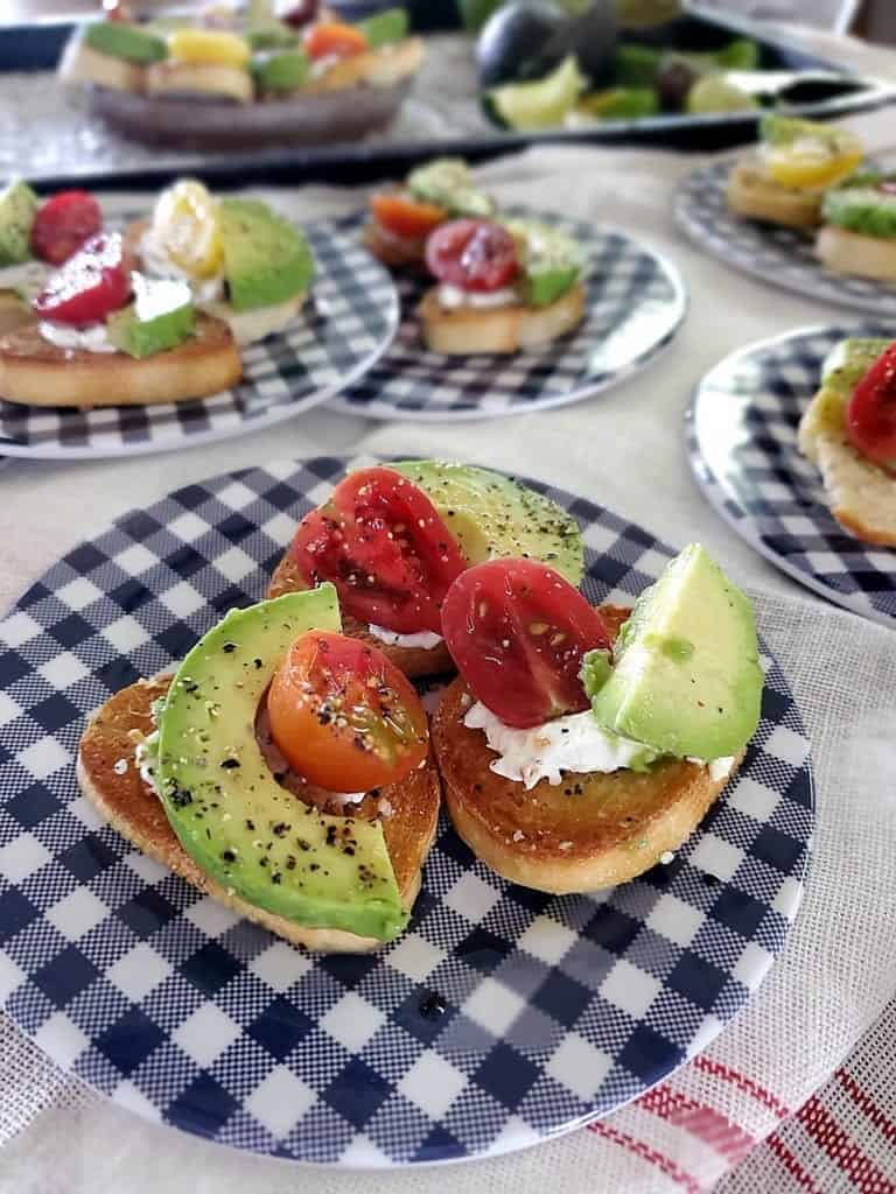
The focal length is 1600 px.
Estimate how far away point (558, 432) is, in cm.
45.2
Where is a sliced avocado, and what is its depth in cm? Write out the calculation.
Location: (249, 791)
Edge pixels: (208, 633), (320, 927)
Apparent size = √((320 - 208)² + (927 - 633)²) = 315 px
Physical size ≈ 5.9 cm
Distance from the camera = focal length · physical size / apparent size = 1600 · 5.9 / 315 = 30.0 cm
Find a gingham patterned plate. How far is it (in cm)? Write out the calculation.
Location: (538, 373)
Edge pixels: (337, 408), (684, 287)
Apparent size = √((684 - 337)² + (408 - 287)²) = 367 px
Physical size ≈ 11.1 cm
Distance from the camera = focal length · physical size / apparent size = 1600 · 11.1 / 367 = 48.4 cm
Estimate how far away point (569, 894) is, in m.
0.314
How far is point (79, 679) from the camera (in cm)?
34.7
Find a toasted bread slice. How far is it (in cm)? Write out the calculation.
Location: (167, 848)
Edge pixels: (78, 761), (418, 873)
Apparent size = √((418 - 78)² + (873 - 761)²) = 358 px
Physical size ≈ 7.1 cm
Distance from the camera = focal length · physical size / apparent size = 1600 · 7.1 / 358 = 31.7 cm
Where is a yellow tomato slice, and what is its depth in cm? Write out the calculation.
Location: (190, 229)
Edge pixels: (176, 183), (204, 278)
Apparent size = √((204 - 176)² + (278 - 183)²) = 99 px
Physical size ≈ 2.9 cm
Distance from the camera = focal length · physical size / apparent size = 1600 · 2.9 / 99 = 46.9 cm
